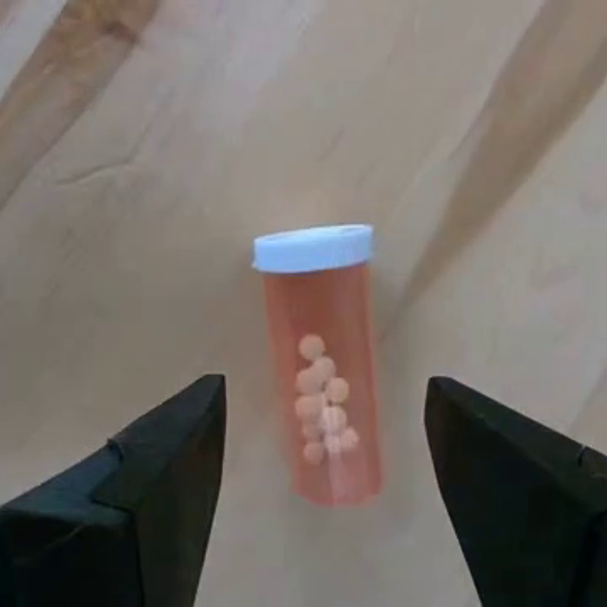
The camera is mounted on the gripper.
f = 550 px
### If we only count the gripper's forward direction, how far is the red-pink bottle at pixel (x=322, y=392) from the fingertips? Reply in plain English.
0.5 in or so.

